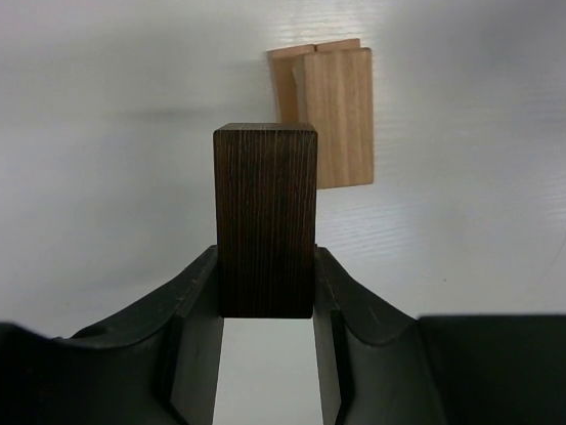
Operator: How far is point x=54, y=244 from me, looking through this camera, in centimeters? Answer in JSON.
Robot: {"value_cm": 25.8}
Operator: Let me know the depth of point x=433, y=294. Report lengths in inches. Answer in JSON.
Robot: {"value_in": 11.6}
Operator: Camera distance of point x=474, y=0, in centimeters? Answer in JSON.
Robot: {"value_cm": 22.7}
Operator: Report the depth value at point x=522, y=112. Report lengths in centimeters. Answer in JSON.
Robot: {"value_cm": 25.2}
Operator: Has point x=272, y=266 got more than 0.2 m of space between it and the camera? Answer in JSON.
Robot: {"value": false}
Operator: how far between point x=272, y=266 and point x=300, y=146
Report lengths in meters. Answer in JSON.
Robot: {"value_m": 0.038}
